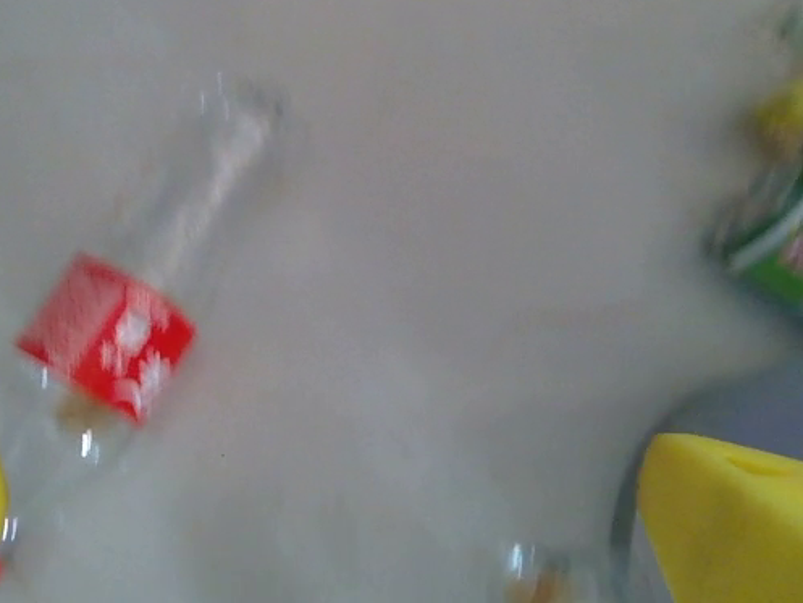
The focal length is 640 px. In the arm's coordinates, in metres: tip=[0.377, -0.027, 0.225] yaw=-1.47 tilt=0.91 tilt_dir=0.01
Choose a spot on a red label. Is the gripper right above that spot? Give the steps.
Red label: pixel (105, 332)
Going straight down, the gripper lands at: (267, 520)
Offset right in the image ≈ -0.066 m
Offset up in the image ≈ 0.064 m
Image right, in the arm's axes = (cos(yaw), sin(yaw)) = (cos(-1.47), sin(-1.47)) = (0.101, -0.995)
Image up, in the arm's axes = (-sin(yaw), cos(yaw)) = (0.995, 0.101)
Move = offset right * image right + offset up * image up = -0.066 * (0.101, -0.995) + 0.064 * (0.995, 0.101) = (0.057, 0.072) m
Target = tip + move = (0.377, -0.027) + (0.057, 0.072) = (0.434, 0.045) m
Length of the move = sqrt(0.057^2 + 0.072^2) = 0.092 m
Lined up (within 0.02 m)? 0.092 >= 0.02, so no
